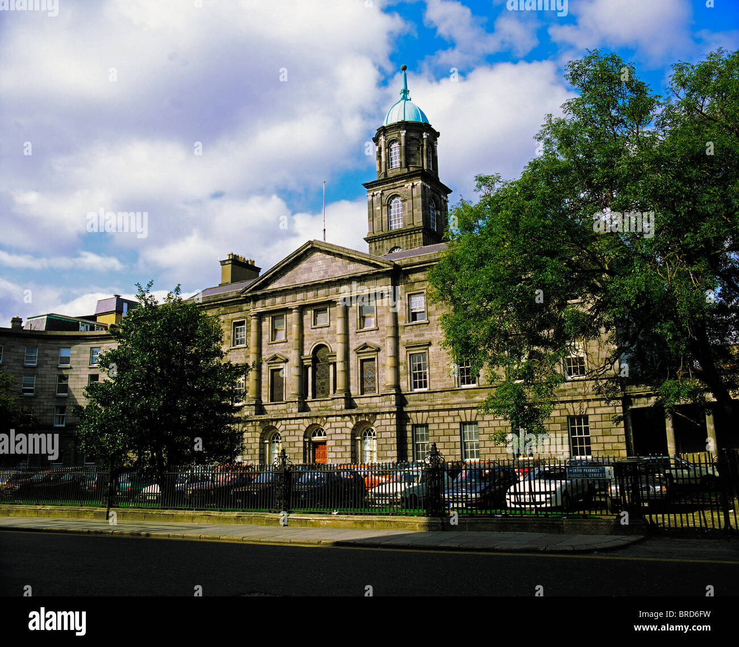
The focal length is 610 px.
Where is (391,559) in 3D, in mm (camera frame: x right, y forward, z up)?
(433, 11719, -4544)

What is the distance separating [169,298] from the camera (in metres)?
31.3

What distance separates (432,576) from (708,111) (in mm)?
17417

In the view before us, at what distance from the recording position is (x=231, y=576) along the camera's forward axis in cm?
954

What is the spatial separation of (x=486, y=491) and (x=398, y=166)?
42826 millimetres

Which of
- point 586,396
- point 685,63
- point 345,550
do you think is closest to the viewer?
point 345,550

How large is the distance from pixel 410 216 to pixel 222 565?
45.7 meters

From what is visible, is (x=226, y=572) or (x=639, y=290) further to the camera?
(x=639, y=290)

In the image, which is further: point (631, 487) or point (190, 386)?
point (190, 386)

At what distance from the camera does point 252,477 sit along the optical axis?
21.2m

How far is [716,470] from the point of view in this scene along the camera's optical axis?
15539 mm

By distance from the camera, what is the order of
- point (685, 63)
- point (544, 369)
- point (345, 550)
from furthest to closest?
point (544, 369), point (685, 63), point (345, 550)

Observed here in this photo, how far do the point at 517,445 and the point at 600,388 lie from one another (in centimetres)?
1465

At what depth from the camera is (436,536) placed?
15.2 m

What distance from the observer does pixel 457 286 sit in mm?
25109

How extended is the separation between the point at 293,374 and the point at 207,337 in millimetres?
15780

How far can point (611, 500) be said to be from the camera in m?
16.0

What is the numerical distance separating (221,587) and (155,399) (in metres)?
20.7

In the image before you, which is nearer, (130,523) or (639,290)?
(639,290)

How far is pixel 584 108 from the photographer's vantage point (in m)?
20.6

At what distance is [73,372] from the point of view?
60500mm

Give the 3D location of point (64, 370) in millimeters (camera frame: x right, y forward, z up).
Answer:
(-30362, 60500, -4725)

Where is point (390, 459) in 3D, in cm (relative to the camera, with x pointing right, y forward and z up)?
(141, 4019, -897)
